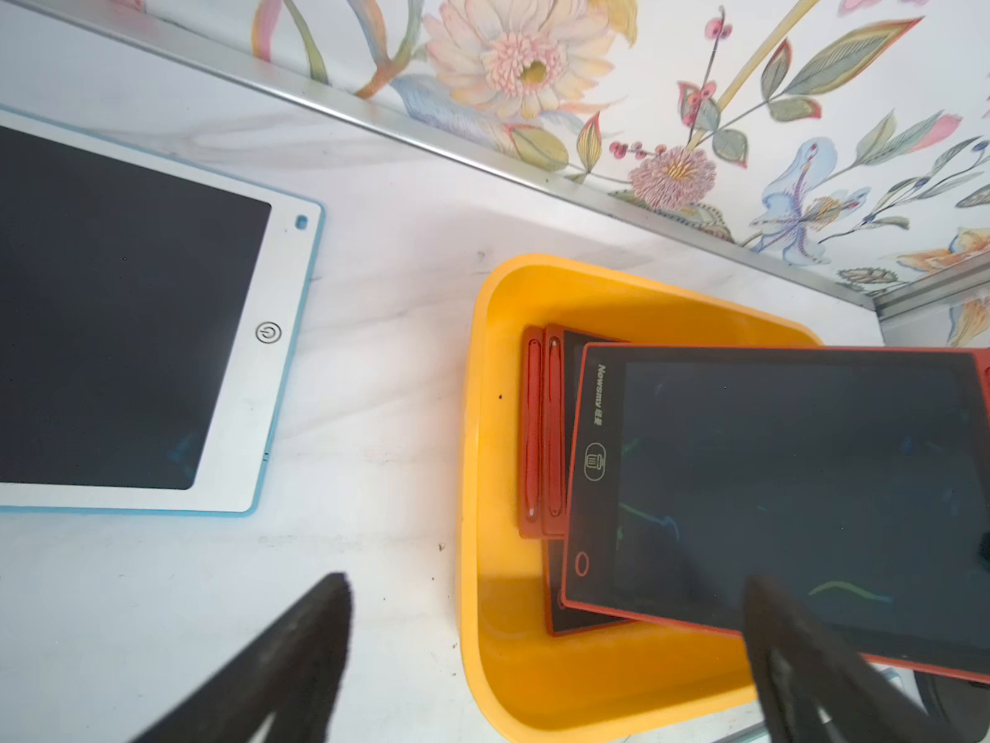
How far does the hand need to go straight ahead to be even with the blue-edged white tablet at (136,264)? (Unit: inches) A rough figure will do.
The blue-edged white tablet at (136,264) is 6 in ahead.
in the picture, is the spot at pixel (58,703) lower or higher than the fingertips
The spot at pixel (58,703) is lower in the picture.
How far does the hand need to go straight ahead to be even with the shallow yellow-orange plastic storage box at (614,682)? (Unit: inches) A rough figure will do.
The shallow yellow-orange plastic storage box at (614,682) is 3 in ahead.
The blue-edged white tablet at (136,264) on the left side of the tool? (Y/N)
Y
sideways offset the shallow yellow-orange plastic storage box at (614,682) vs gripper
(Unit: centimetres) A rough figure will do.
Just about 4 cm right.
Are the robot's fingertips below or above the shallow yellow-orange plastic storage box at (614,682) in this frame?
The robot's fingertips appear above the shallow yellow-orange plastic storage box at (614,682) in the frame.
